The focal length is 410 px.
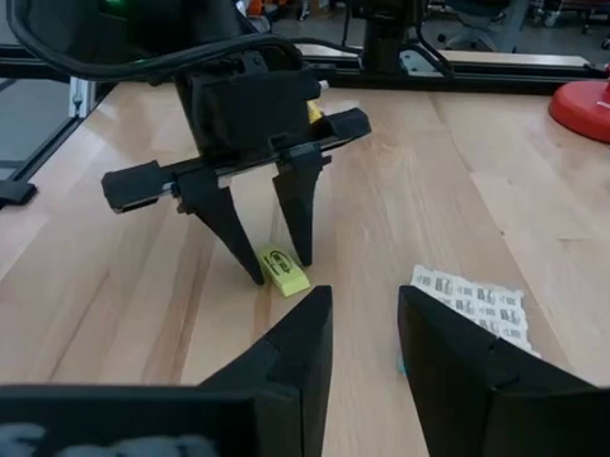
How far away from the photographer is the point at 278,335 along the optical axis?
75 millimetres

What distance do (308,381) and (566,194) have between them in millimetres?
409

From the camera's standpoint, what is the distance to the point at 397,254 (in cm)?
31.8

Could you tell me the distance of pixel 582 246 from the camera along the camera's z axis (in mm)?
326

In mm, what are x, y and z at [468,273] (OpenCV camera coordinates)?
(123, 34, 303)

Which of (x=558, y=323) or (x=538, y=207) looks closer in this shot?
(x=558, y=323)

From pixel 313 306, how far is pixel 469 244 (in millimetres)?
272

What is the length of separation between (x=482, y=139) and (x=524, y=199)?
0.117 meters

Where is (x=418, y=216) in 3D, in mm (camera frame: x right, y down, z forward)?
(100, -11, 354)

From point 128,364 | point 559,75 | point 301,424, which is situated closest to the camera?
point 301,424

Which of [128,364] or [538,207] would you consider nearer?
[128,364]

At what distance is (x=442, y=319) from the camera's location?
8.1cm

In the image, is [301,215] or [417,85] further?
[417,85]

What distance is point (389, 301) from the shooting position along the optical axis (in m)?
0.282

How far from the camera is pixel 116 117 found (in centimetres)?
48.6

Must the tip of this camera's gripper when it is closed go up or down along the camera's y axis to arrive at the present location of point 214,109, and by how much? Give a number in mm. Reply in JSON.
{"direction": "up", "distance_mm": 82}

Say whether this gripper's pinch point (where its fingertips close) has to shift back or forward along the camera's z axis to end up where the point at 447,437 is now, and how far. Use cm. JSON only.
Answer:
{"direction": "back", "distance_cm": 3.6}

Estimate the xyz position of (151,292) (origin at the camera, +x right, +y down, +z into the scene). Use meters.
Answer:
(-0.105, 0.044, 0.287)

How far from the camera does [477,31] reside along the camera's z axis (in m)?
3.163

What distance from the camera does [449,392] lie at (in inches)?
2.79

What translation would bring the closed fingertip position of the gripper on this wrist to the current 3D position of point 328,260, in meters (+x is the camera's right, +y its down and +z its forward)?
(0.002, 0.006, 0.204)

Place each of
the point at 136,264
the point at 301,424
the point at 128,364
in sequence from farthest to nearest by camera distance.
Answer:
the point at 136,264 > the point at 128,364 > the point at 301,424

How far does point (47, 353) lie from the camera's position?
0.822 ft

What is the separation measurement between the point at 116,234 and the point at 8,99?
2637 mm

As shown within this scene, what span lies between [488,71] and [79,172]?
544 millimetres

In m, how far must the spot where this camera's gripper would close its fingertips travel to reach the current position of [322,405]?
0.034

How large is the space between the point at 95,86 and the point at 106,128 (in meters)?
0.086
